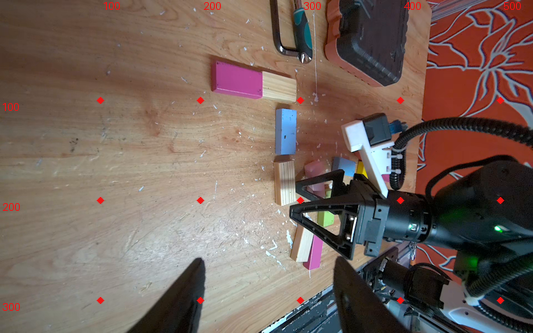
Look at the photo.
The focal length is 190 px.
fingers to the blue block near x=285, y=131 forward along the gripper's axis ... 189 millimeters.
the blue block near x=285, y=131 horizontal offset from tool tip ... 22 millimeters right.
